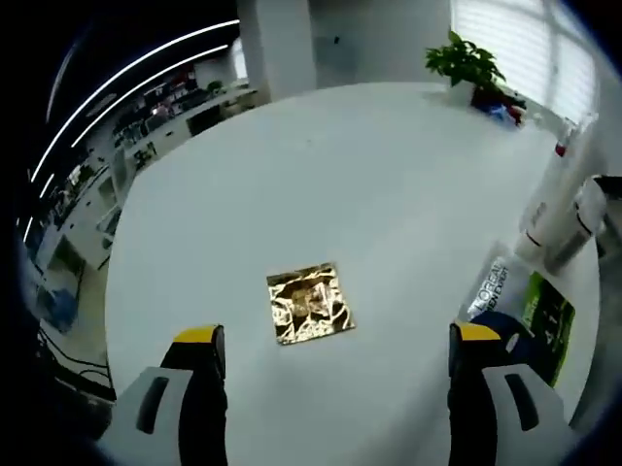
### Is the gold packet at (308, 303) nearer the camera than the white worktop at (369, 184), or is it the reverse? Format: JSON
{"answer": "gold packet"}

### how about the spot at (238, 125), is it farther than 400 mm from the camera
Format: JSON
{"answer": true}

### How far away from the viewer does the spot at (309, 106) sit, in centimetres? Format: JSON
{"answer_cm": 58.6}

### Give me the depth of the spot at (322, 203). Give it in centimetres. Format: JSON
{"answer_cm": 24.4}

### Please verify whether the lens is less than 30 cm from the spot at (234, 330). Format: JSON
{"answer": true}

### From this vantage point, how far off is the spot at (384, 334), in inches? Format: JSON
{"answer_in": 5.6}

